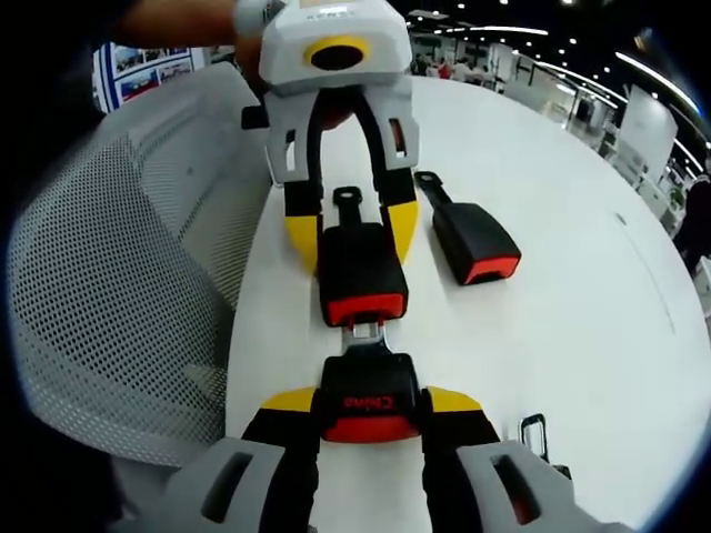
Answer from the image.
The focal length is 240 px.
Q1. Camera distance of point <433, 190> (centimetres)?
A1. 23.5 cm

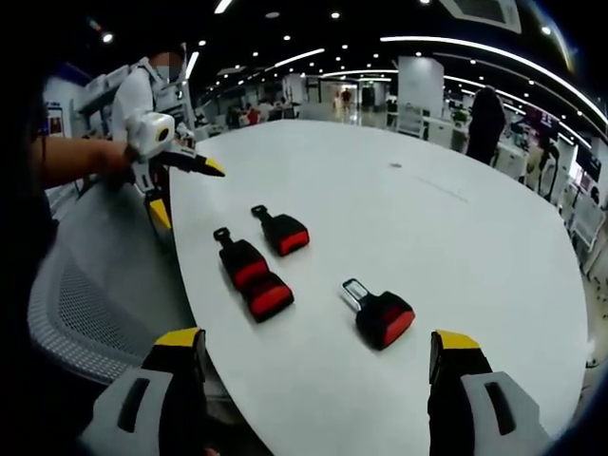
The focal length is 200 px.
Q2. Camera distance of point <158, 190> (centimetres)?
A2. 24.4 cm

